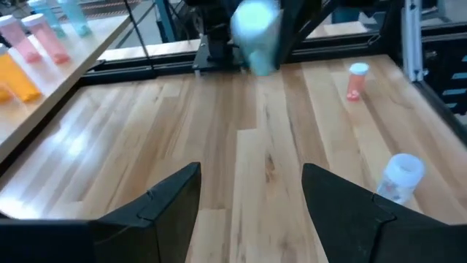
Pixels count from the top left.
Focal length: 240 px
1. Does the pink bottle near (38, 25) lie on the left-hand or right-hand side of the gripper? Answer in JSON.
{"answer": "left"}
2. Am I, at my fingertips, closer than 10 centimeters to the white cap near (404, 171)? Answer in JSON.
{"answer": false}
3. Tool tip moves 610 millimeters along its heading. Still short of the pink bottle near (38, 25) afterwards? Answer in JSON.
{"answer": false}
